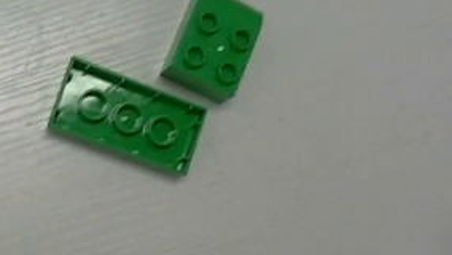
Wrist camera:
<question>Would shoving the green lego at column 110, row 112 leftward bring it closer to the middle of the picture?</question>
<answer>no</answer>
<question>If every pixel's y were replaced by height minus y, which side would the green lego at column 110, row 112 land on, right or left?</question>
<answer>left</answer>
